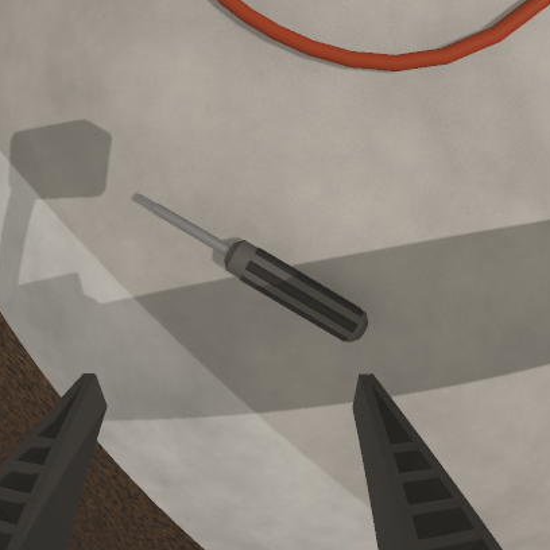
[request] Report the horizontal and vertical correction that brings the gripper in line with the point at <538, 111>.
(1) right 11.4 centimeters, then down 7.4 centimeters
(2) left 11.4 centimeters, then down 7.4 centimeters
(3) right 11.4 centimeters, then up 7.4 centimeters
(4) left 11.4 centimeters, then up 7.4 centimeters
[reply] 3
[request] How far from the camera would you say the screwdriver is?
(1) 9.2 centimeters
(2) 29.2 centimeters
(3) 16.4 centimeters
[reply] 3
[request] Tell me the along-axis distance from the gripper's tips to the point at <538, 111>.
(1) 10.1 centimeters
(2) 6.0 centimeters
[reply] 2
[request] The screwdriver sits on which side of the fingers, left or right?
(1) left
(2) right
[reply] 2
